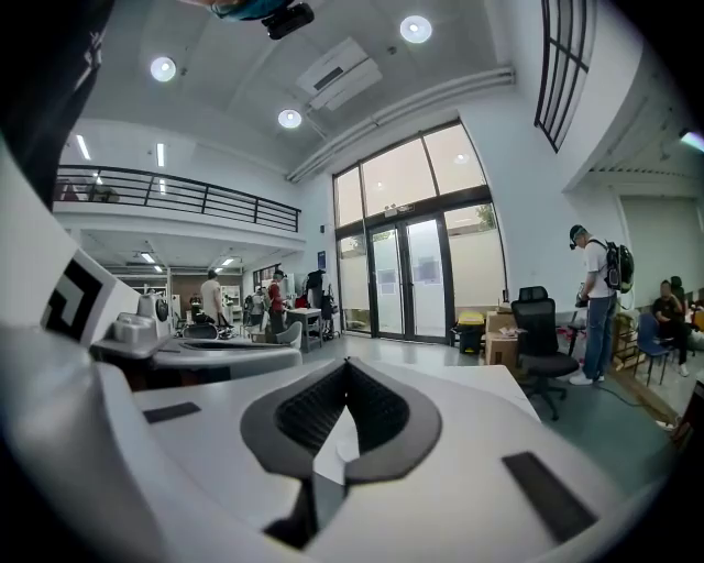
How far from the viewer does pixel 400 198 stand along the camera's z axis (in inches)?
128.31

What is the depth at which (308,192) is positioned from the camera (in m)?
4.655

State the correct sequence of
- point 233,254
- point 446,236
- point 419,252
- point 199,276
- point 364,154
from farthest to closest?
1. point 199,276
2. point 233,254
3. point 364,154
4. point 419,252
5. point 446,236

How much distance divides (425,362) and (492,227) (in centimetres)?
248.5

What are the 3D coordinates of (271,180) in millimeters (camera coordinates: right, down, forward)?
(-2200, -2717, 4033)

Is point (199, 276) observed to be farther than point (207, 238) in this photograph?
Yes

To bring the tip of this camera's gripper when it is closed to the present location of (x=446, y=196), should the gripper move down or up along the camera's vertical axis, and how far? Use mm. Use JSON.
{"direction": "up", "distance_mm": 1549}

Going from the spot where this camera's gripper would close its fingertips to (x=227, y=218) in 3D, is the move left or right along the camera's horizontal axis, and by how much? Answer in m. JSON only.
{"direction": "left", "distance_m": 2.737}

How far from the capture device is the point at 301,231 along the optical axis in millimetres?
4807

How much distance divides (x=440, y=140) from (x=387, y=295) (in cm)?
354.3

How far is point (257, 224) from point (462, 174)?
447.9cm

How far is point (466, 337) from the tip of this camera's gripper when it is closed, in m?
2.895

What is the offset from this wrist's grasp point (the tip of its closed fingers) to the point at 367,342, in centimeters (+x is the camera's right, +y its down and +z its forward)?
(39.4, 132.0, 325.4)

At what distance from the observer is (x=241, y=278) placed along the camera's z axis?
6.183 meters

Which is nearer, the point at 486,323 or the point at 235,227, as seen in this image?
the point at 486,323

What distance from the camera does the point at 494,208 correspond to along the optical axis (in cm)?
215.9

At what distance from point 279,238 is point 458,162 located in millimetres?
4430

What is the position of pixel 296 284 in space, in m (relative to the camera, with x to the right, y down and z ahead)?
(-1.482, 0.187, 4.512)

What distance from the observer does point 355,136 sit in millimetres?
3132

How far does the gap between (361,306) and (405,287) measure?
1.174m

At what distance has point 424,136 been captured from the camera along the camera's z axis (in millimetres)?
2847

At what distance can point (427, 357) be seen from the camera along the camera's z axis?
235.0 cm

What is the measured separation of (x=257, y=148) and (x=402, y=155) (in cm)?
375.5

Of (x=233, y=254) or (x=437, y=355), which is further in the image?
(x=233, y=254)

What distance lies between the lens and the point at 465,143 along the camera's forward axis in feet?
7.645

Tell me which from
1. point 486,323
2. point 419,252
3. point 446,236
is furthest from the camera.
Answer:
point 419,252

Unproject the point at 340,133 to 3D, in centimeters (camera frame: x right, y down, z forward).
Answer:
(-22.2, -350.9, 329.9)
